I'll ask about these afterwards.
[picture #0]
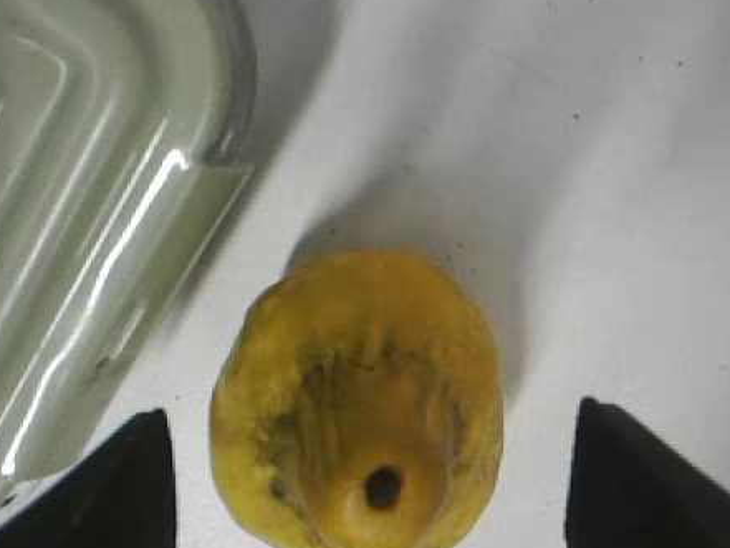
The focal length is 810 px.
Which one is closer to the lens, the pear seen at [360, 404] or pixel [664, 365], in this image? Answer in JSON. {"answer": "pear seen at [360, 404]"}
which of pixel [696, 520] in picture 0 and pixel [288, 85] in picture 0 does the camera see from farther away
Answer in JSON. {"answer": "pixel [288, 85] in picture 0"}
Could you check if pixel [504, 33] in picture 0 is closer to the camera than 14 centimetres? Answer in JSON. {"answer": false}
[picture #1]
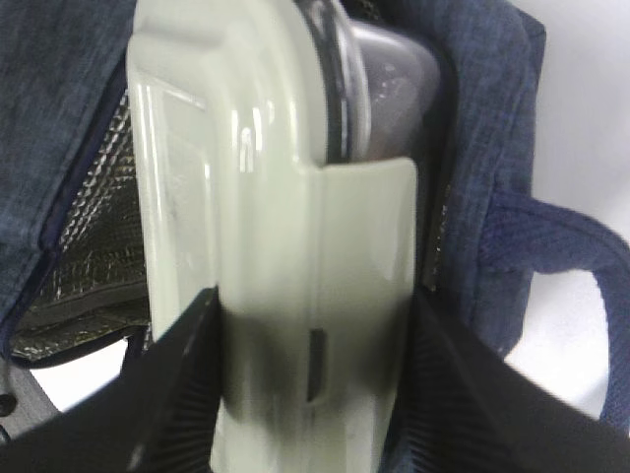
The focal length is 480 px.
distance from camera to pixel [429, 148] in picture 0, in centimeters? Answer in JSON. {"answer_cm": 20.0}
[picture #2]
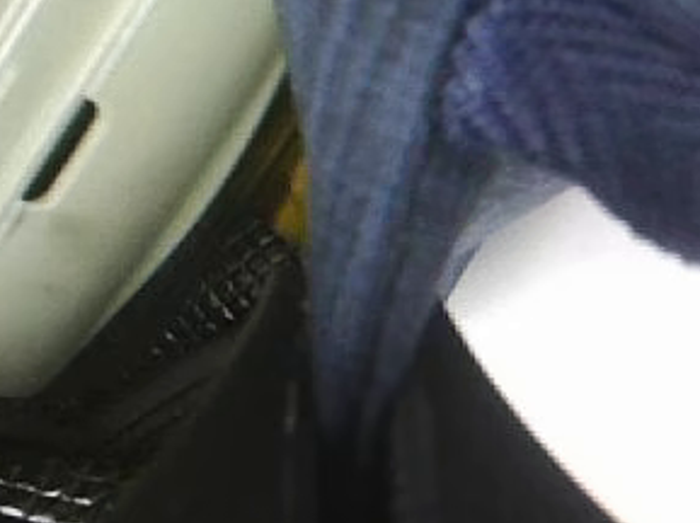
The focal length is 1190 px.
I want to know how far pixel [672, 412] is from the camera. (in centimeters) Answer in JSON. {"answer_cm": 27.0}
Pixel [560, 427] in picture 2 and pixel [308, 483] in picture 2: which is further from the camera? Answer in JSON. {"answer": "pixel [560, 427] in picture 2"}
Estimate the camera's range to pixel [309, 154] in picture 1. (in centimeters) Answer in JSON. {"answer_cm": 8.3}
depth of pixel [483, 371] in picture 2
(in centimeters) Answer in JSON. {"answer_cm": 9.8}
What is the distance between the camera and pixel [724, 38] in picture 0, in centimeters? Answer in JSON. {"answer_cm": 18.3}
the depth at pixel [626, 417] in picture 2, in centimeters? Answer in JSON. {"answer_cm": 27.2}
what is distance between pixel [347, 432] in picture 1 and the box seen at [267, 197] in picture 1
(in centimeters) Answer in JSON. {"answer_cm": 5.6}
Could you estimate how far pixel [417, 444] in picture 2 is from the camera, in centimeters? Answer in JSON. {"answer_cm": 8.7}
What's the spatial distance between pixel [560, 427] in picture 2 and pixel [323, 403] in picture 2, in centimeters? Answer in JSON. {"answer_cm": 18.9}
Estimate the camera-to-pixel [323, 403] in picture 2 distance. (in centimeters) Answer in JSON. {"answer_cm": 9.5}
